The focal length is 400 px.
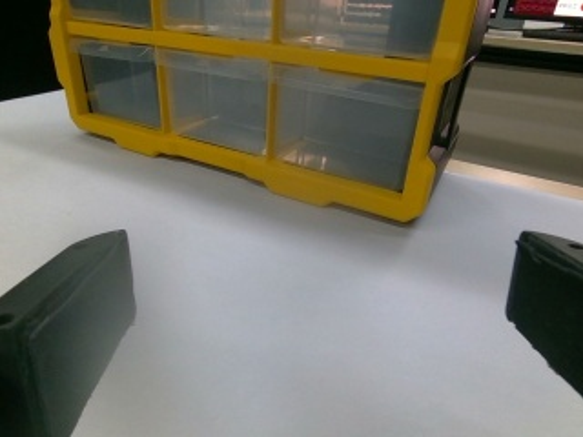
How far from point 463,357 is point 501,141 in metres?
1.359

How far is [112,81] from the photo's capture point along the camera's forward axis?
404 mm

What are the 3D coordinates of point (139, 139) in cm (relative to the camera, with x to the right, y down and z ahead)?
(-15.5, -8.1, 39.9)

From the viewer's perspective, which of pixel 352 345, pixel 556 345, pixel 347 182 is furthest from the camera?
pixel 347 182

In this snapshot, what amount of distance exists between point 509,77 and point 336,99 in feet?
3.991

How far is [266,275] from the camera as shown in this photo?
0.808ft

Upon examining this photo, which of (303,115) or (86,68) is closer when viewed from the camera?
(303,115)

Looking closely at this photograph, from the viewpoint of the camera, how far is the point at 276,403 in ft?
0.557

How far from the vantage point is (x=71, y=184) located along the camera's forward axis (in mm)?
338

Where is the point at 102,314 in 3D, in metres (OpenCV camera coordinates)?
(-0.037, 0.019, 0.078)

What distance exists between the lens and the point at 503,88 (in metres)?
1.280

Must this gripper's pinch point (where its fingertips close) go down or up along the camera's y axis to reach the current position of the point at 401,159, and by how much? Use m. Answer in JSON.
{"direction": "up", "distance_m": 0.050}

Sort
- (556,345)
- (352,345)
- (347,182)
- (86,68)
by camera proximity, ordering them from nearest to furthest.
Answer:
(556,345)
(352,345)
(347,182)
(86,68)

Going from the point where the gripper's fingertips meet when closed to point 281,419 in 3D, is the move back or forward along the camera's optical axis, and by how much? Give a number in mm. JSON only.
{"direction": "forward", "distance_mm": 51}

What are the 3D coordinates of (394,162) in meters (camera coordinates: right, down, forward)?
(0.077, -0.042, 0.299)

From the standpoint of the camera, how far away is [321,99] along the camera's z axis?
30.4cm

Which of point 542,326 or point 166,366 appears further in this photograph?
point 166,366

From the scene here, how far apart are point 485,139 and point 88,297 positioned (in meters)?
1.508

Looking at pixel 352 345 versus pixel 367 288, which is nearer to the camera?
pixel 352 345

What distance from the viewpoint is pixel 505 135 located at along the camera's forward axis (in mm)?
1343

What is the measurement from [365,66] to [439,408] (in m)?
0.212

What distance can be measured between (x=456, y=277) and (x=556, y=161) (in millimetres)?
1330

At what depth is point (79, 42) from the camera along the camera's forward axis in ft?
1.282

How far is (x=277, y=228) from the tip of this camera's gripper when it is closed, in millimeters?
185

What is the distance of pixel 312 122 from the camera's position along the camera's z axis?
0.317 meters

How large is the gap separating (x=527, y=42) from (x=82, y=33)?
1.045 meters

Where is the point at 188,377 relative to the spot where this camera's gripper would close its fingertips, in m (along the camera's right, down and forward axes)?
(-0.053, 0.066, 0.065)
